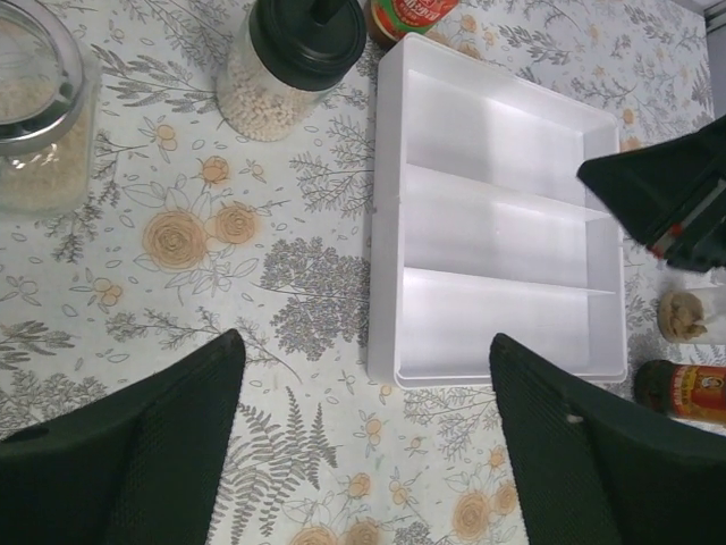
What's the camera depth reading for the surface at (176,284) (cm)? Number only.
=> 31.8
Tell me how far into the scene the surface at (356,400) sits, measured from the camera. Give it in cm. Number only.
=> 37.0
Find which of the surface at (630,487) and the surface at (117,98) lies farther from the camera.
=> surface at (117,98)
Between the surface at (471,170) and the surface at (319,348), what's closest to the camera?
=> surface at (319,348)
Judging from the image, how far is the surface at (471,170) from the surface at (117,98) (cm)? Number only.
=> 29.1
Give the 3D distance separating the surface at (455,315) and the surface at (176,284). Give it in cm. Number only.
=> 22.9
